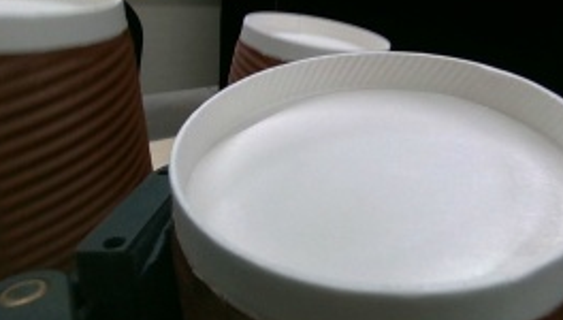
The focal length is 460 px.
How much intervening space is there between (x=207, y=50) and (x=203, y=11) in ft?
0.501

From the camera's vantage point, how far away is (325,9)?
1.477 meters

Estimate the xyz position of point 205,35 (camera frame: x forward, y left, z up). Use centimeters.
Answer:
(184.3, 29.0, 48.9)

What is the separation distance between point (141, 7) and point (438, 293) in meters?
1.754

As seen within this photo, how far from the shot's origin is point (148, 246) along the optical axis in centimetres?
7.6

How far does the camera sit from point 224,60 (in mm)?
1635

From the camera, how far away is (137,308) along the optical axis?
0.073 m

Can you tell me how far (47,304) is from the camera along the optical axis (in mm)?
66

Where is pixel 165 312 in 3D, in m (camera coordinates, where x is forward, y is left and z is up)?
(0.080, 0.019, -0.026)

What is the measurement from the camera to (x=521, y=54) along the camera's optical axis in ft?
3.544

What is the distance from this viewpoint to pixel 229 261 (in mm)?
60

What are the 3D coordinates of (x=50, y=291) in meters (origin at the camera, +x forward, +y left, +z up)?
(0.069, 0.032, -0.018)

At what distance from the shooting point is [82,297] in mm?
72

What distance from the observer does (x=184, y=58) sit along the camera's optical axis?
183.1 cm

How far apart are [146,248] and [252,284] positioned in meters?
0.025
